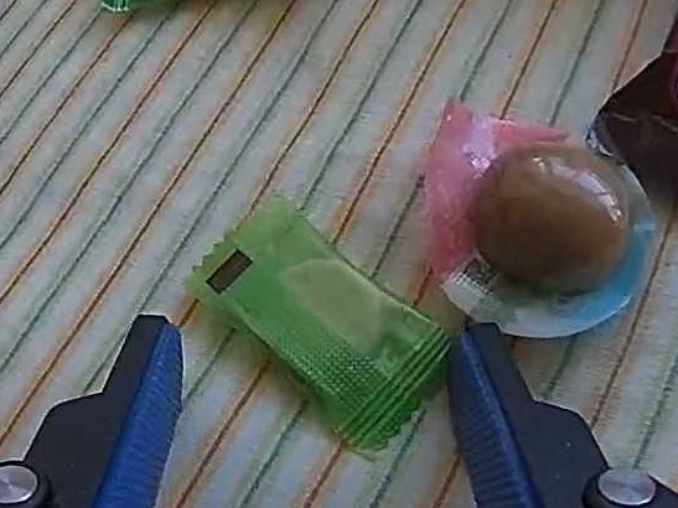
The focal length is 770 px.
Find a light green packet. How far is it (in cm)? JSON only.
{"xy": [322, 320], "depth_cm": 12.7}
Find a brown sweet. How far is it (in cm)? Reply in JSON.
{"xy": [552, 214], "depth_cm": 11.9}
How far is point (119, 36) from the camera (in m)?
0.18
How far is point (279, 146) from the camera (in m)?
0.15
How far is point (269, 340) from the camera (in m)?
0.13
